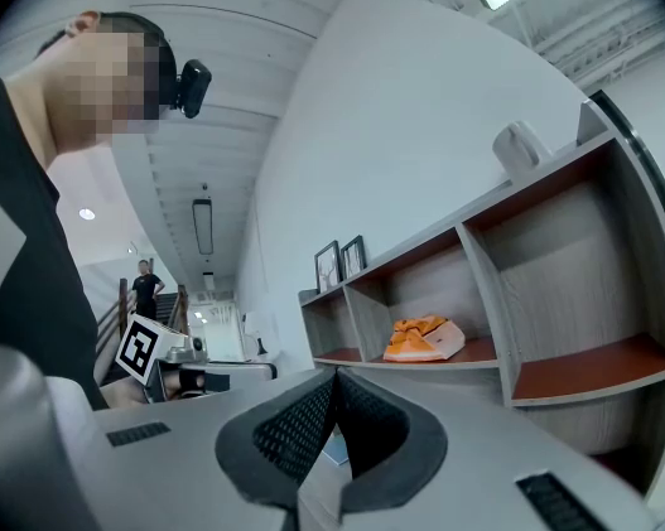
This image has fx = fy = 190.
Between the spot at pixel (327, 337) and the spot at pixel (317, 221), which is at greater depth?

spot at pixel (317, 221)

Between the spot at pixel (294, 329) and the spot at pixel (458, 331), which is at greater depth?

spot at pixel (294, 329)

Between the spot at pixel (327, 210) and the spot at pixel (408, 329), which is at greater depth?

spot at pixel (327, 210)

